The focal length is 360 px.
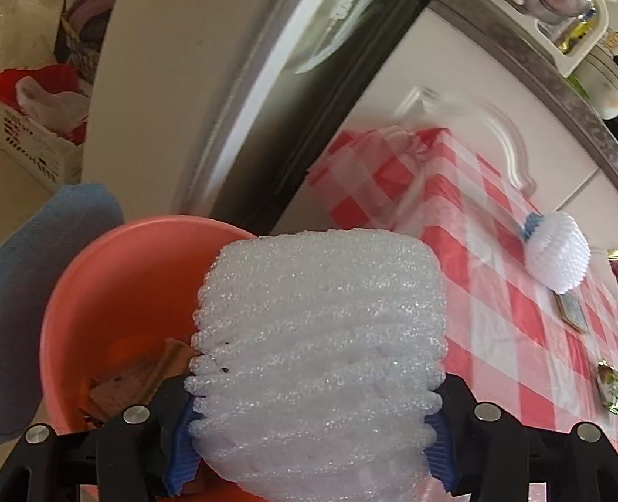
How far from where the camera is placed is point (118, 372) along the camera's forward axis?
343mm

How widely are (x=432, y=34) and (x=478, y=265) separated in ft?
1.254

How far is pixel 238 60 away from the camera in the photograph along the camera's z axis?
26.4cm

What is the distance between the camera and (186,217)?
0.251 meters

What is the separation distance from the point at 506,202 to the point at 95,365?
1.824 feet

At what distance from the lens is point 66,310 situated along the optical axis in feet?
0.587

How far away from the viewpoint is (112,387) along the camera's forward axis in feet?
1.080

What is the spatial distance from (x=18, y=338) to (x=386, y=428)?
0.253 m

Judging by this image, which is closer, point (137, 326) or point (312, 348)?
point (312, 348)

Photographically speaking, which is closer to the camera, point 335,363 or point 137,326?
point 335,363

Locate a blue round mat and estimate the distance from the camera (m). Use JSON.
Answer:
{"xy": [10, 310], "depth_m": 0.181}

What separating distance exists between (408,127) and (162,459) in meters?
0.585

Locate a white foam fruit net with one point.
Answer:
(321,368)

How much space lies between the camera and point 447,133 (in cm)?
50.9

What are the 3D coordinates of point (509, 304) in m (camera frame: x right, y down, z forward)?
(0.177, 0.047, 0.282)

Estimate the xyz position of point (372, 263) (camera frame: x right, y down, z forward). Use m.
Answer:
(0.015, 0.003, 0.088)

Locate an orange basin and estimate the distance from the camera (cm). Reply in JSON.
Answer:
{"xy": [109, 287], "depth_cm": 23.9}

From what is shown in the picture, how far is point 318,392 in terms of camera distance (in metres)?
0.071

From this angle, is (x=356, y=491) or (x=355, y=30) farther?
(x=355, y=30)

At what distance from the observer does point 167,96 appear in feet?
1.073
